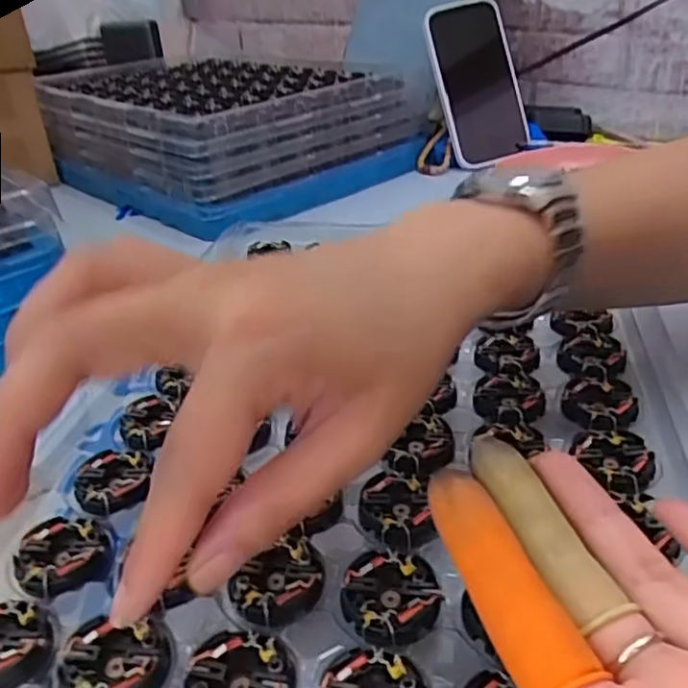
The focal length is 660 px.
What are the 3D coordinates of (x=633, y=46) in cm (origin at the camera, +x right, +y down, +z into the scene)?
(28.0, -28.7, 63.6)

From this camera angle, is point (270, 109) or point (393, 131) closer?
point (270, 109)

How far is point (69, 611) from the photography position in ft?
0.760

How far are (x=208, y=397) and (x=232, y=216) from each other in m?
0.375

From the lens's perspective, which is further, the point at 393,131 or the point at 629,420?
the point at 393,131

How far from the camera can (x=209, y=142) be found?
49.9cm

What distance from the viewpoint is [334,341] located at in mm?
178

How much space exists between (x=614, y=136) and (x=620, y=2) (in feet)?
0.406

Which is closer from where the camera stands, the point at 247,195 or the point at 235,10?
the point at 247,195

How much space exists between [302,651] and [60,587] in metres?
0.087

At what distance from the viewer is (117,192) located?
0.609 metres

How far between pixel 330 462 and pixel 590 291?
16.2 cm

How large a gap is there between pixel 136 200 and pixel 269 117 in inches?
5.74

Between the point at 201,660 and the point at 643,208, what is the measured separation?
0.234 m

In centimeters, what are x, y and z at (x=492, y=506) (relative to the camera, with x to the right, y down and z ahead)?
(4.1, 4.5, 18.2)

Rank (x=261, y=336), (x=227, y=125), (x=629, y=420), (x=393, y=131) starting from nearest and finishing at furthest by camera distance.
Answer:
1. (x=261, y=336)
2. (x=629, y=420)
3. (x=227, y=125)
4. (x=393, y=131)

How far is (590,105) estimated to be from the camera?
0.686 metres

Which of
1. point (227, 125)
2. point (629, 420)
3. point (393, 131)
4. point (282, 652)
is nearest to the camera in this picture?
point (282, 652)

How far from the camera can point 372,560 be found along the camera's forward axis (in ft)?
0.737

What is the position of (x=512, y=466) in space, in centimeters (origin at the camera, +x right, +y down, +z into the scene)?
(4.8, 3.5, 18.9)

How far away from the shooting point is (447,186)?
0.643 m

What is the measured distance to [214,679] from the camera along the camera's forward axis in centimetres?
19.2

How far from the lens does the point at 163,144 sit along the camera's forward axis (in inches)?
20.23
